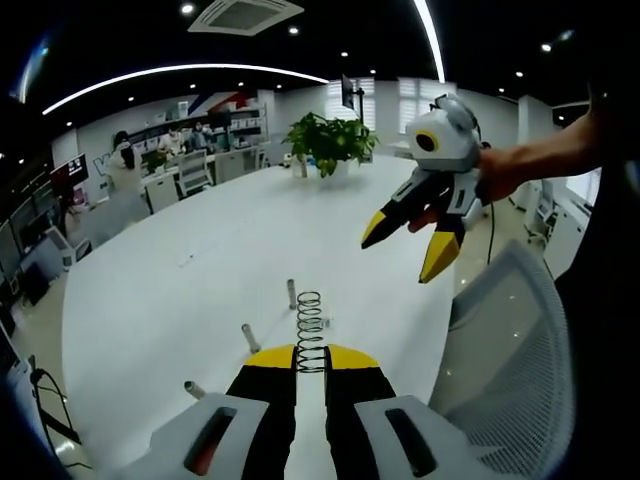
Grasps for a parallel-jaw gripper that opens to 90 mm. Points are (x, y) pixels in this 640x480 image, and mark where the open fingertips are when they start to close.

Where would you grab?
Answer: [[239, 329], [264, 350]]

